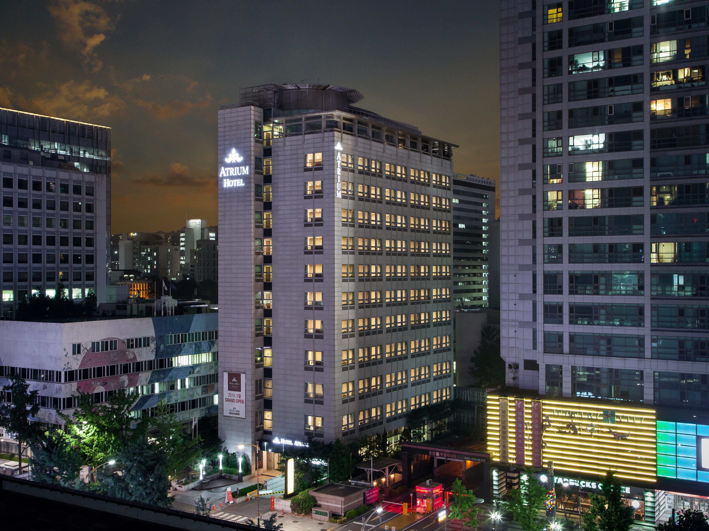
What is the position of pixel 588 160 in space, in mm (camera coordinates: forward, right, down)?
(74138, 27707, -12409)

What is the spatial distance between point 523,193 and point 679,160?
17485 millimetres

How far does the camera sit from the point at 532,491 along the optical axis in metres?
61.5

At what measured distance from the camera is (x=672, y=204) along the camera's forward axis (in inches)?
2775

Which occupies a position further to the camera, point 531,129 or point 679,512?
point 531,129

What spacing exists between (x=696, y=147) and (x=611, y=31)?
1670 cm

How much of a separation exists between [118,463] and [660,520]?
58213 mm

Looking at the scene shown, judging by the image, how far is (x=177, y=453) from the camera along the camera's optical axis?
234 ft

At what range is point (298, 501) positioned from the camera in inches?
2932

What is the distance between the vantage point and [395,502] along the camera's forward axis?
258ft

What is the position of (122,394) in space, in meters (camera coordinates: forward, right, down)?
(71.37, -26.57, 14.74)

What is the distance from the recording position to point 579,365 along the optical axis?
242 ft

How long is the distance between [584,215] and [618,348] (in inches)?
630

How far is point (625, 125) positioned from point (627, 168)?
16.3ft

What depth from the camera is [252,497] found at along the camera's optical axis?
259 ft

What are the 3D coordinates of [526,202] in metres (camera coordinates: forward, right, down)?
(78.18, 21.51, -7.86)

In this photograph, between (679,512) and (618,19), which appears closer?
(679,512)

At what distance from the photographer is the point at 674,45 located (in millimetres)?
70410

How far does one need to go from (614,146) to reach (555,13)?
18.0 m

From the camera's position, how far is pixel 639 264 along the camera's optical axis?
7171cm
